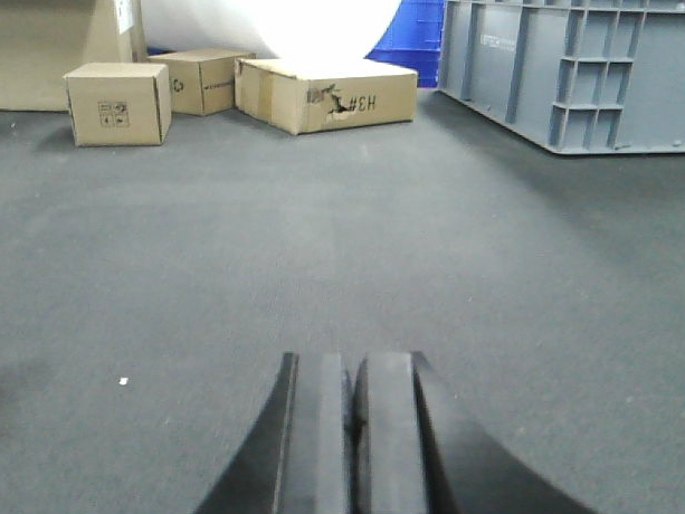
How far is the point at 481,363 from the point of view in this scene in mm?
378

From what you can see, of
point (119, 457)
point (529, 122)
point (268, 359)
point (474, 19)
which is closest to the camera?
point (119, 457)

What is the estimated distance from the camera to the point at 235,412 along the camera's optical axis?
0.329 metres

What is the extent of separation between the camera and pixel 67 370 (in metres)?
0.362

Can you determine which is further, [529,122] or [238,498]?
[529,122]

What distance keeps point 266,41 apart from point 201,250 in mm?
720

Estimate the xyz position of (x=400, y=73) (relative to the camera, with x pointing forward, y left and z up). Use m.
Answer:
(0.975, -0.103, 0.328)

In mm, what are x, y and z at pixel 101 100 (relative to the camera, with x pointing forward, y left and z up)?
(781, 340, 222)

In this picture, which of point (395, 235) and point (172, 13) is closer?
point (395, 235)

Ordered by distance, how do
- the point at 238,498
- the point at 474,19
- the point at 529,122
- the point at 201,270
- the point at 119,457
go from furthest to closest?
the point at 474,19 → the point at 529,122 → the point at 201,270 → the point at 119,457 → the point at 238,498

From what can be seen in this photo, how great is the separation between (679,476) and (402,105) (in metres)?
0.819

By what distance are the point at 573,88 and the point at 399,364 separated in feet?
2.488

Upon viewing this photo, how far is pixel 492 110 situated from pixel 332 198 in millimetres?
512

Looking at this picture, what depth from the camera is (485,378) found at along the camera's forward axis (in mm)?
365

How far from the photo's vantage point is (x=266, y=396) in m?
0.342

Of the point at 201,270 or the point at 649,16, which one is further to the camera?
the point at 649,16

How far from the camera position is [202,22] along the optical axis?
1.122 meters

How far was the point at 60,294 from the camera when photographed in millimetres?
449

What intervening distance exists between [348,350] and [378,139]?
57.6cm

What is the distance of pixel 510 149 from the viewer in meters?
0.846

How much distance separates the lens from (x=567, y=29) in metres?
0.741

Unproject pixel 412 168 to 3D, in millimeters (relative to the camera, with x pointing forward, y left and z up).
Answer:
(763, -98, 124)

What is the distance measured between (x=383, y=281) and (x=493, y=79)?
2.263 feet
